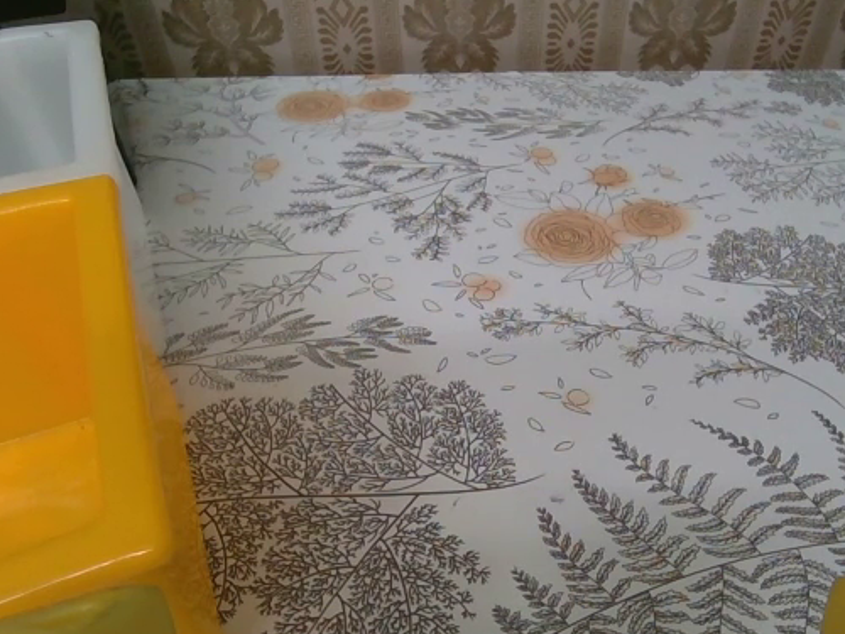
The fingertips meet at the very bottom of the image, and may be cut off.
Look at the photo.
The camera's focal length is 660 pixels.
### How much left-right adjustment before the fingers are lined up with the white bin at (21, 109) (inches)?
Roughly 7.2 in left for the white bin at (21, 109).

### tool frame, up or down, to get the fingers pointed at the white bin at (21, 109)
To aim directly at the white bin at (21, 109), the end effector must shift, in its own frame, up.

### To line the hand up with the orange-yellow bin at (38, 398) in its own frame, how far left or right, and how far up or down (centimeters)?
The in-plane displacement from the gripper axis to the orange-yellow bin at (38, 398) amounts to 14.0 cm left and 2.3 cm down.

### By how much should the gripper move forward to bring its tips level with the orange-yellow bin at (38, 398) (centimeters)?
10.9 cm along the approach axis.

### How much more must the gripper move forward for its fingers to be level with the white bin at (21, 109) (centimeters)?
That'd be 20.2 cm.

